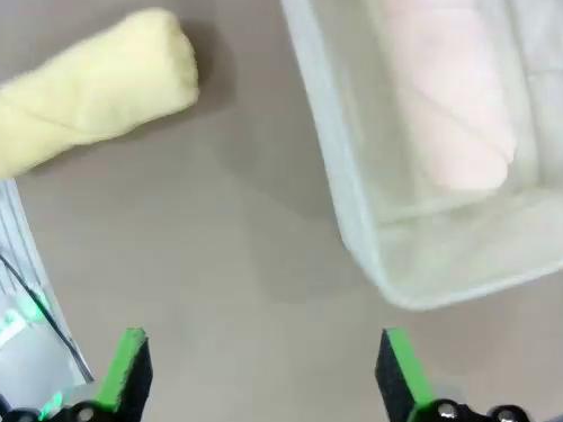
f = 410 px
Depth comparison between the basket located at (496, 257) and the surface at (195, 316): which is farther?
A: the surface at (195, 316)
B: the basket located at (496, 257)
A: the surface at (195, 316)

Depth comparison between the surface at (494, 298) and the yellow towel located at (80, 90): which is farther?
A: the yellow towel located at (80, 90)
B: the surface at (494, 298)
B: the surface at (494, 298)

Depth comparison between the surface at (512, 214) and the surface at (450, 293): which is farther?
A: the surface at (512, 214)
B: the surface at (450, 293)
A: the surface at (512, 214)

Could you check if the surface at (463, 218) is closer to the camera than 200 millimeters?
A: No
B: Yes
A: No

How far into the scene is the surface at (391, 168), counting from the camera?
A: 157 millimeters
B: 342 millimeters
B: 342 millimeters

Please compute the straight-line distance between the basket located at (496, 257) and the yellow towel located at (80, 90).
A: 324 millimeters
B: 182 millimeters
A: 324 millimeters

